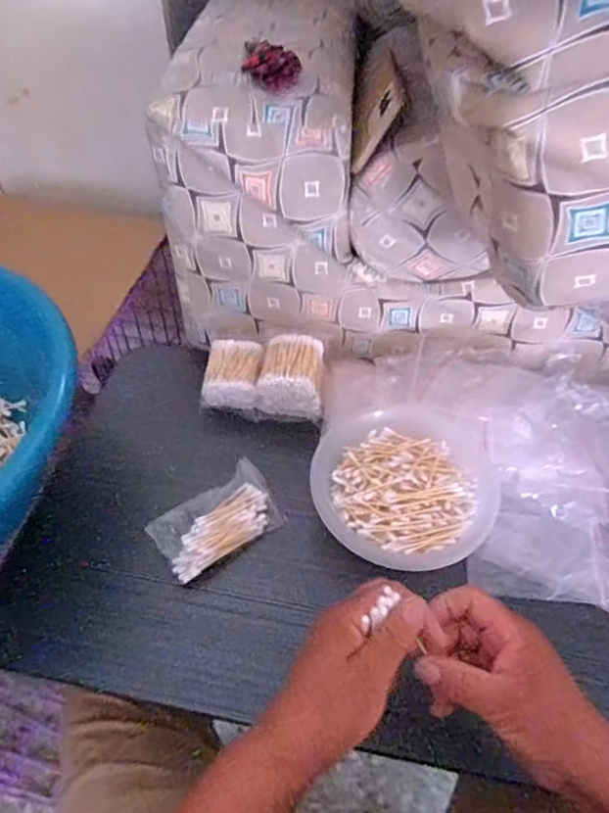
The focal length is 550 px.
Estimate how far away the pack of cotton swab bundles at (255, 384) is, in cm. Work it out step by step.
Opposite edges: (203, 378), (323, 378)
Real size: about 13.6 cm
Size in the image = 323 - 203 = 120 px
Distance = focal length * real size / size in the image = 550 * 13.6 / 120 = 62.3 cm
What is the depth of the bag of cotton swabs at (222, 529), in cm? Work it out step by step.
Opposite edges: (161, 555), (267, 485)
Real size: about 12.2 cm
Size in the image = sqrt((267 - 161)^2 + (555 - 485)^2) = 127 px
Distance = focal length * real size / size in the image = 550 * 12.2 / 127 = 52.8 cm
